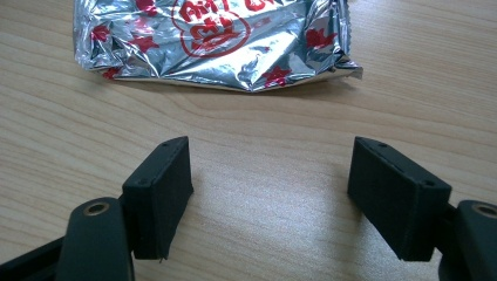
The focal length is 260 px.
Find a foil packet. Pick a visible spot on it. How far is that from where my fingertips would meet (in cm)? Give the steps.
Where the fingertips would meet: at (268, 159), depth ≈ 11.2 cm
Foil packet: at (217, 40), depth ≈ 14.2 cm
Ahead = object depth − fingertip depth = 14.2 − 11.2 = 3.0 cm
Right of the fingertips ≈ -2.6 cm
Down from the fingertips ≈ -6.5 cm
Distance = √(ahead² + right² + down²) = √(3.0² + (-2.6)² + (-6.5)²) = 7.6 cm
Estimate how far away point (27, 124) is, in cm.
12.1
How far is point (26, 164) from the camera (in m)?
0.111
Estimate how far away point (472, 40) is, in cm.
15.0
